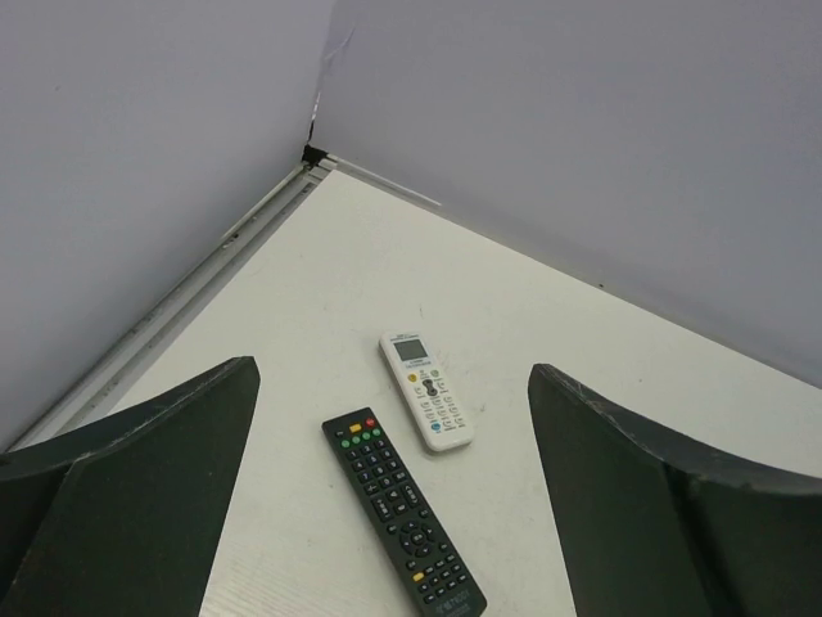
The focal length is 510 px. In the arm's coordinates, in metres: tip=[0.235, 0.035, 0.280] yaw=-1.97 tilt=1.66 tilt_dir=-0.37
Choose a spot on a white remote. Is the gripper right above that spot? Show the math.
White remote: at (443, 423)
Going straight down, the gripper lands at: (281, 611)
Gap right in the picture ≈ 0.112 m
Gap up in the picture ≈ 0.154 m
Picture right, in the arm's axes = (cos(yaw), sin(yaw)) = (cos(-1.97), sin(-1.97)) = (-0.389, -0.921)
Picture up, in the arm's axes = (-sin(yaw), cos(yaw)) = (0.921, -0.389)
Move = gap right * picture right + gap up * picture up = 0.112 * (-0.389, -0.921) + 0.154 * (0.921, -0.389) = (0.098, -0.163) m
New position = tip + move = (0.235, 0.035) + (0.098, -0.163) = (0.333, -0.128) m
Distance to move = sqrt(0.098^2 + (-0.163)^2) = 0.190 m
Lined up (within 0.02 m)? 0.190 >= 0.02, so no
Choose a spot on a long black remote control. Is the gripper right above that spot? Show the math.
Long black remote control: at (432, 571)
Going straight down, the gripper lands at: (281, 611)
Gap right in the picture ≈ 0.098 m
Gap up in the picture ≈ 0.028 m
Picture right, in the arm's axes = (cos(yaw), sin(yaw)) = (cos(-1.97), sin(-1.97)) = (-0.389, -0.921)
Picture up, in the arm's axes = (-sin(yaw), cos(yaw)) = (0.921, -0.389)
Move = gap right * picture right + gap up * picture up = 0.098 * (-0.389, -0.921) + 0.028 * (0.921, -0.389) = (-0.012, -0.101) m
New position = tip + move = (0.235, 0.035) + (-0.012, -0.101) = (0.223, -0.066) m
Distance to move = sqrt((-0.012)^2 + (-0.101)^2) = 0.102 m
Lined up (within 0.02 m)? 0.102 >= 0.02, so no
